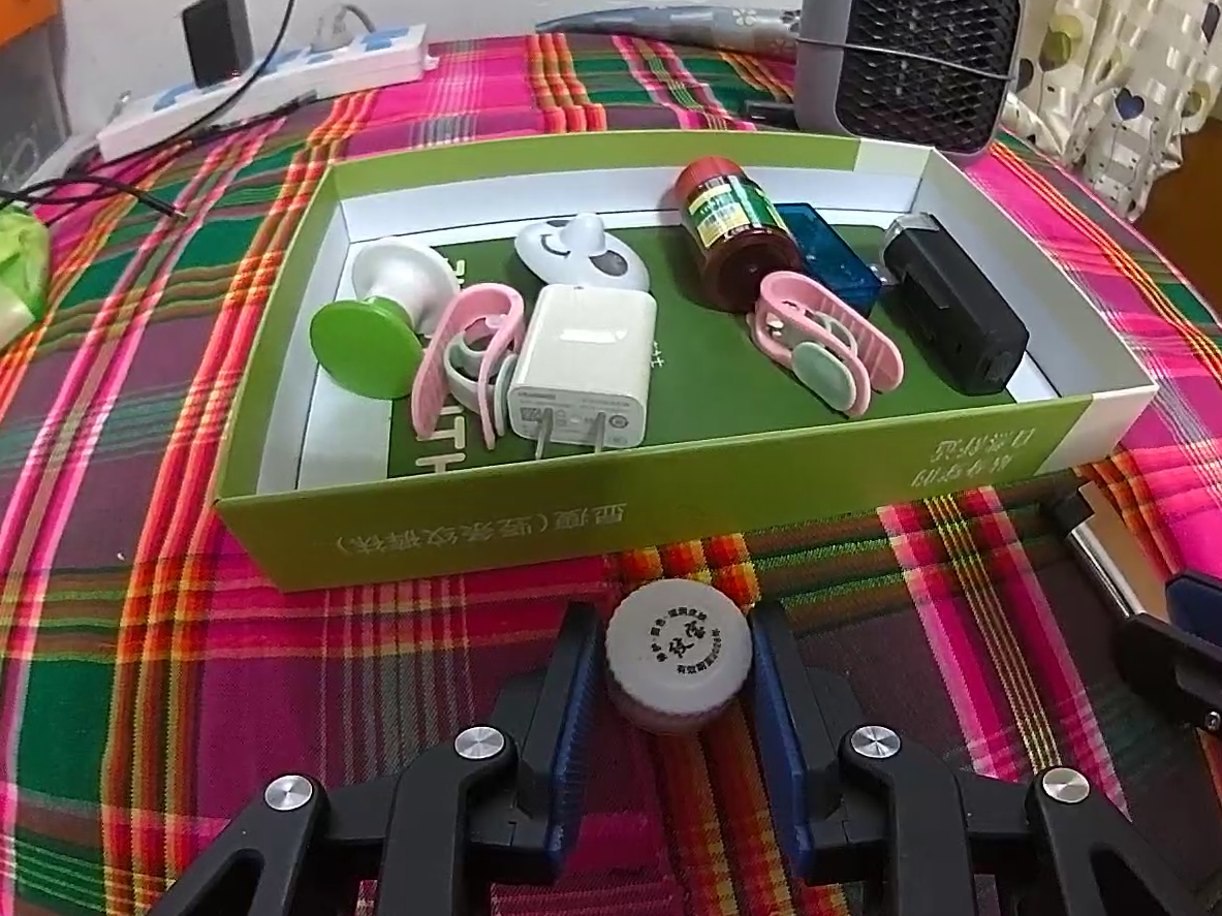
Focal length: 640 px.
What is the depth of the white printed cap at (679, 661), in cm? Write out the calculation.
True size ≈ 2.8 cm
Opposite edges: (679, 578), (679, 732)
Size in the image = 732 − 578 = 154 px
Depth = focal length × true size / size in the image = 640 × 2.8 / 154 = 11.6 cm
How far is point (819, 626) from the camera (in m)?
0.133
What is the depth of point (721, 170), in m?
0.196
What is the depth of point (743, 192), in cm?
18.4
